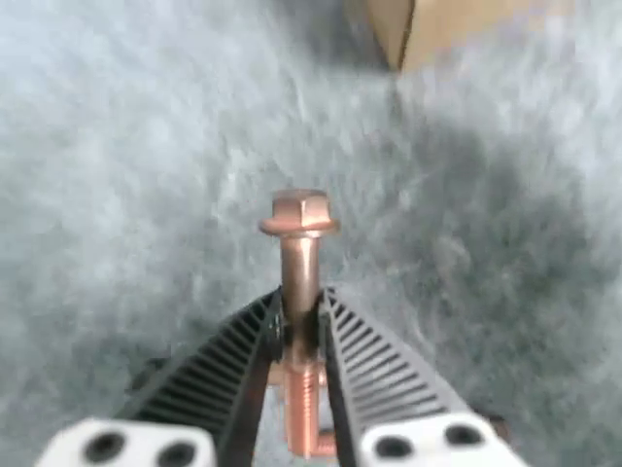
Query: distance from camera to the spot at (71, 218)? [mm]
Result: roughly 202 mm
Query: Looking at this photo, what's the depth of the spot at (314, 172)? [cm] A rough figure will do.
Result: roughly 19 cm
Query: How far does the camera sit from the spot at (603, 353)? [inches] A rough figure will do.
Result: roughly 7 in
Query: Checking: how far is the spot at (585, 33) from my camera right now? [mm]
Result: roughly 177 mm
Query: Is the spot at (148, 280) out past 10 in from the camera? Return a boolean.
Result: false
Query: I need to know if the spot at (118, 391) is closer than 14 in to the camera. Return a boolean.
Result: true
